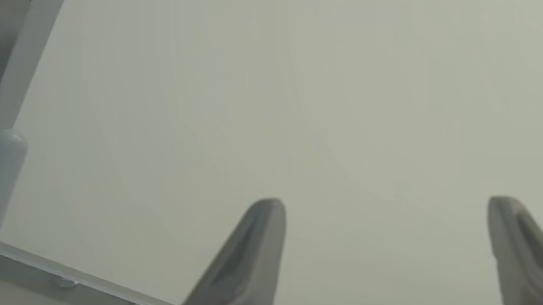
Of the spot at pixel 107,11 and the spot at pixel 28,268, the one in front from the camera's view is the spot at pixel 107,11.
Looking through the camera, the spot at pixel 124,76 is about 68.1 centimetres away.
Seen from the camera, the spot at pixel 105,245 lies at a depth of 77.8 centimetres.
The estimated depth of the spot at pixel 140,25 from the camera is 65.6 centimetres.
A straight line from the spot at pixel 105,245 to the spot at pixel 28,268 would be 18.2 centimetres long.
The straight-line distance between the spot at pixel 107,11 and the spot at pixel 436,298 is 62.2 centimetres.
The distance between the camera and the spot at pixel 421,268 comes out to 77.4 centimetres.
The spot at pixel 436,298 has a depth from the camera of 79.7 centimetres.
